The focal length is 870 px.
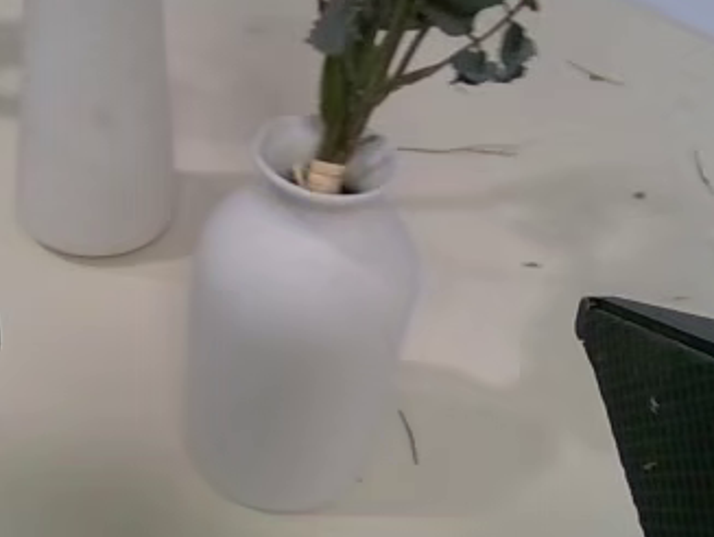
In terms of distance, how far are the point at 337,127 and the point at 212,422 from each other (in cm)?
11.6

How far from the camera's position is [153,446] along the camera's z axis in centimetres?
33.2

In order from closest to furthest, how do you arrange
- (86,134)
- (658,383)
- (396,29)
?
(658,383) → (396,29) → (86,134)

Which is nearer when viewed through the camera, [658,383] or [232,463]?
[658,383]

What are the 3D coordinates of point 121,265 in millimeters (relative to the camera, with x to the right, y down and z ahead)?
(-115, -2, 407)

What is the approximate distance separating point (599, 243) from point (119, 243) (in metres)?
0.26

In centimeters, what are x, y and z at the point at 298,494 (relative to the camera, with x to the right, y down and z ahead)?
(-2.2, 8.1, 31.2)

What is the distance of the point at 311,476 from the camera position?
1.002 feet

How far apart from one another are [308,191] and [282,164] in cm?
2.2

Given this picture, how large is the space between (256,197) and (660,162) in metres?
0.38

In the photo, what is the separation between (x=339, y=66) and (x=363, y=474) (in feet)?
0.54

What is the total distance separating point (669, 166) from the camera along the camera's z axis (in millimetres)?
572

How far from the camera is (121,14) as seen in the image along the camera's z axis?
1.095ft

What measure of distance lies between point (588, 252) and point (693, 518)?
41.0 cm

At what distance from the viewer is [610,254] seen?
19.17 inches

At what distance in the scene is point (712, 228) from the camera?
52.8cm

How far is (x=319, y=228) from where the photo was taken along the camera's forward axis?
0.26m

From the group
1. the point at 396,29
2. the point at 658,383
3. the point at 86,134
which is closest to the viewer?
the point at 658,383

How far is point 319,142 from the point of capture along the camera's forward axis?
274mm

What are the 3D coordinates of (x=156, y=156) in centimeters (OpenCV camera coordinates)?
(-9.2, -5.2, 38.4)

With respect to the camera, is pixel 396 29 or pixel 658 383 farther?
pixel 396 29

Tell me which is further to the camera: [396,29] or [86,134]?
[86,134]

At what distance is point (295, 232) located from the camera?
0.866ft
